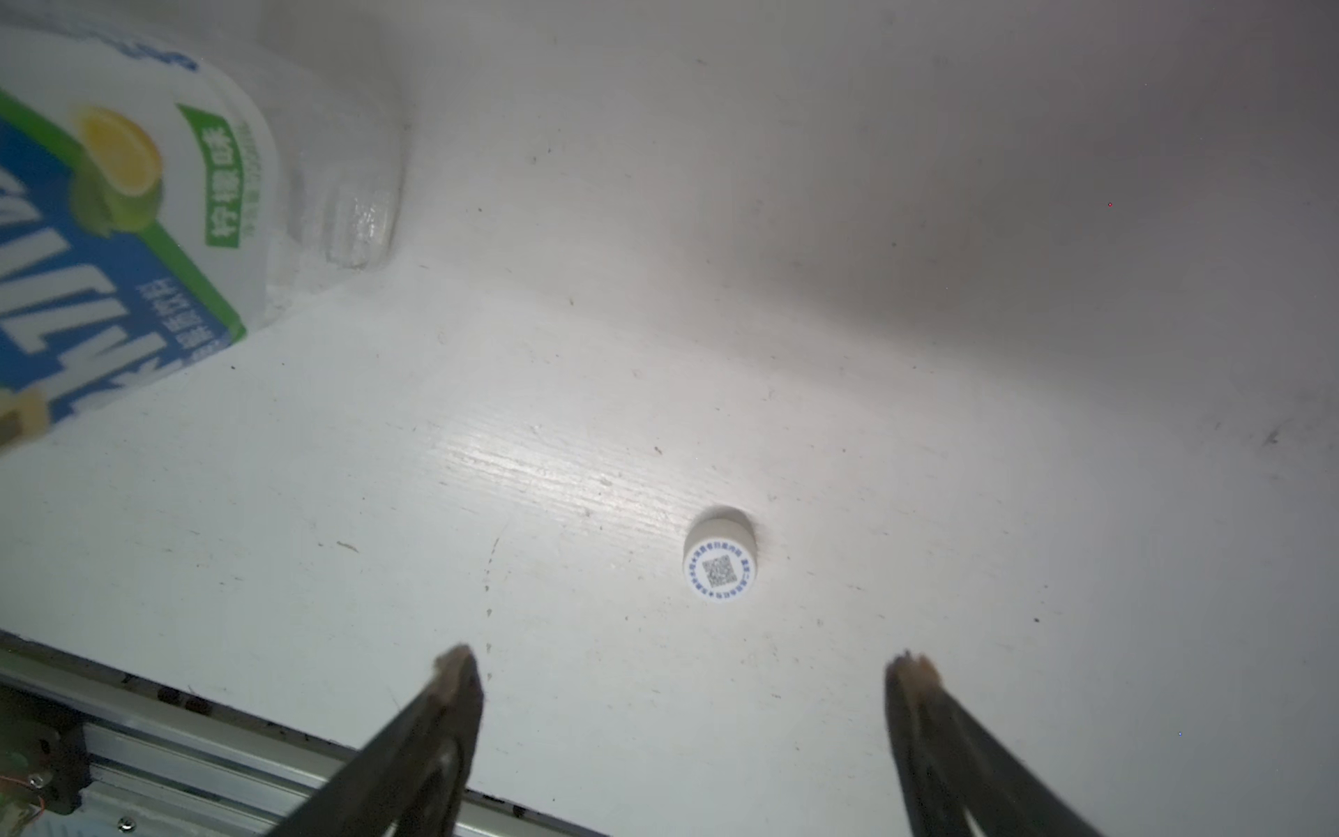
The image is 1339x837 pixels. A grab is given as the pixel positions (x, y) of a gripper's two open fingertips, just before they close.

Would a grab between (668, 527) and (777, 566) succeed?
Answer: Yes

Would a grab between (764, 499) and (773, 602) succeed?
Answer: No

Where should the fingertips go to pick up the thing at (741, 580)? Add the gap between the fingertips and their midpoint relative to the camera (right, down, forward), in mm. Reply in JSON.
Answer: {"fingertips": [[660, 555], [782, 558]], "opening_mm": 51, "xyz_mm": [19, 54, 195]}

